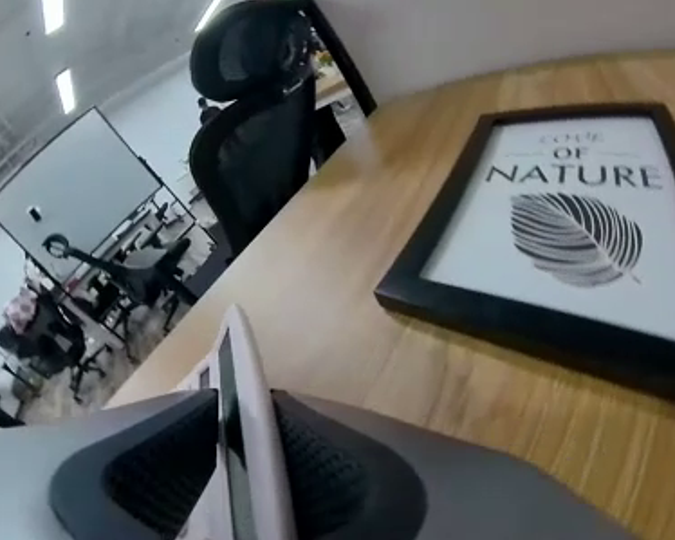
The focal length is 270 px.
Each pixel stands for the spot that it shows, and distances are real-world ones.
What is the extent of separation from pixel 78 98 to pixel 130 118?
3.558ft

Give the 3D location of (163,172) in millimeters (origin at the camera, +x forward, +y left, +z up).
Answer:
(4301, 3227, 1926)

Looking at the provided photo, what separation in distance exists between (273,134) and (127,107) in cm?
551.6

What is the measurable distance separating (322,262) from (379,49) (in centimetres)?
39.2

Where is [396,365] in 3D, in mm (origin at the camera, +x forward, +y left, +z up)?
(137, -30, -47)

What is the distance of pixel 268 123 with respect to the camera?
0.487 meters

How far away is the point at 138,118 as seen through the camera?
12.382 ft

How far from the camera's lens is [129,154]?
5.502 feet

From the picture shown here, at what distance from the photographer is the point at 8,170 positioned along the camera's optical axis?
7.304 ft

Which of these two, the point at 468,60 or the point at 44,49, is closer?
the point at 468,60

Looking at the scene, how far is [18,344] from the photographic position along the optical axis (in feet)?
3.920

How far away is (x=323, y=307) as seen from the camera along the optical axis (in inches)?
7.33

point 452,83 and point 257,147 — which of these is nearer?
point 452,83

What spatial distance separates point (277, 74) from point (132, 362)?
241.1cm

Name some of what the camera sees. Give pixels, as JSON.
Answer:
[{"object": "calculator", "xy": [235, 432]}]

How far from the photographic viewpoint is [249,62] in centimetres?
40.0

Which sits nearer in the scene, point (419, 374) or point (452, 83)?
point (419, 374)

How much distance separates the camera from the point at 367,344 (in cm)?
15.3
